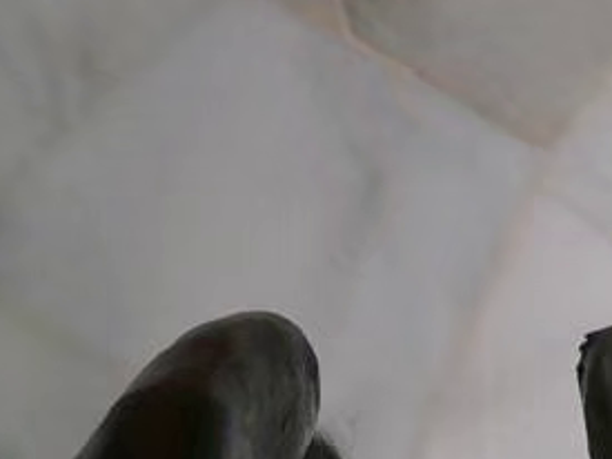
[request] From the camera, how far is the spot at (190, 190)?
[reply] 66.3 centimeters.
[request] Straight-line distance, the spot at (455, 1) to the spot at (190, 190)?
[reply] 23.6 centimeters.
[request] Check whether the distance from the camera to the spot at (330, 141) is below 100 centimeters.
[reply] Yes.
